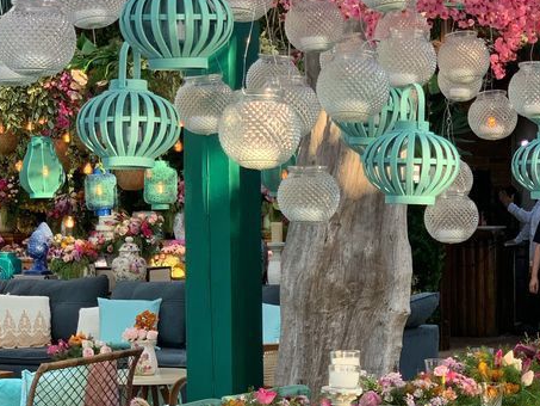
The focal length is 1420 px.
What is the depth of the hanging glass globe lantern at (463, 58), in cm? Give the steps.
Endpoints: (463, 31), (463, 90)
Real span ≈ 15.6 cm
Apparent span = 90 − 31 = 59 px
Distance from the camera = focal length × real span ÷ apparent span = 1420 × 15.6 ÷ 59 = 375.5 cm
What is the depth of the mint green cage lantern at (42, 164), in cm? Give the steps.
Endpoints: (42, 136), (42, 200)
Real span ≈ 36.5 cm
Apparent span = 200 − 136 = 64 px
Distance from the camera = focal length × real span ÷ apparent span = 1420 × 36.5 ÷ 64 = 809.8 cm
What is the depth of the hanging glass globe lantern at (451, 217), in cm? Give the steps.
Endpoints: (423, 217), (479, 217)
Real span ≈ 15.3 cm
Apparent span = 479 − 423 = 56 px
Distance from the camera = focal length × real span ÷ apparent span = 1420 × 15.3 ÷ 56 = 388.0 cm
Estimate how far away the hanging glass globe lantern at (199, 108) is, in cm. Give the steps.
Endpoints: (203, 75), (203, 136)
Real span ≈ 14.7 cm
Apparent span = 136 − 75 = 61 px
Distance from the camera = focal length × real span ÷ apparent span = 1420 × 14.7 ÷ 61 = 342.2 cm
